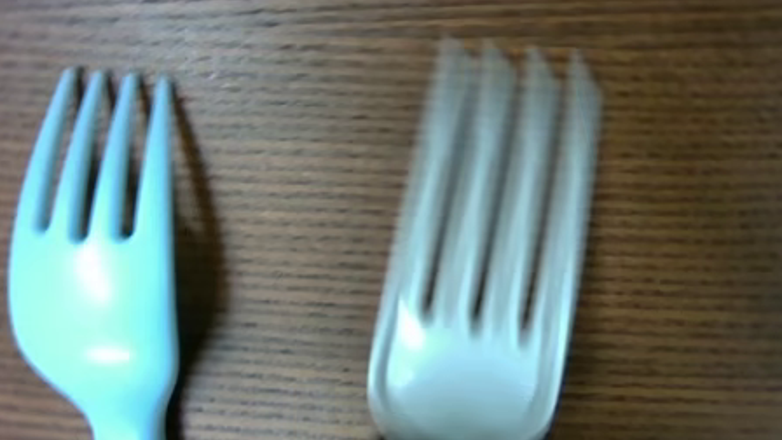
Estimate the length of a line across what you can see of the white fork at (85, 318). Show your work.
Real size ~ 2.5 cm
Edges: (11, 320), (175, 316)
Size in pixels = sqrt((175 - 11)**2 + (320 - 316)**2) = 164 px
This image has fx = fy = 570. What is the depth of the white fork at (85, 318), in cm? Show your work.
Depth = focal length * real size / size in pixels = 570 * 2.5 / 164 = 8.7 cm
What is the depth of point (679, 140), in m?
0.084
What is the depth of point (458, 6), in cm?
8.1
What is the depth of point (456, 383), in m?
0.090
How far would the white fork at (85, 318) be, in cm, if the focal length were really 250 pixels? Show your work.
Depth = focal length * real size / size in pixels = 250 * 2.5 / 164 = 3.8 cm
